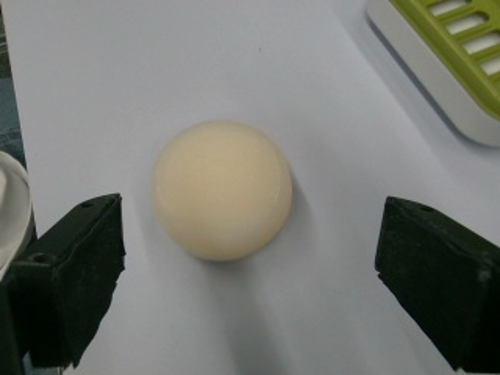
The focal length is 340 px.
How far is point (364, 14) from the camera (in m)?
0.228
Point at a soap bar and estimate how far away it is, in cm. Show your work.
Pixel: (222, 188)
Edge pixels: (152, 190), (291, 190)
Size in pixels = 291 - 152 = 139 px
Real size ≈ 6.3 cm
Distance from the camera = focal length · real size / size in pixels = 340 · 6.3 / 139 = 15.4 cm
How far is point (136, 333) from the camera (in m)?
0.161
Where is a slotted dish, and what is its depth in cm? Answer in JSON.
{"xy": [480, 71], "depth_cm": 16.4}
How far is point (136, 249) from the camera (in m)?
0.177
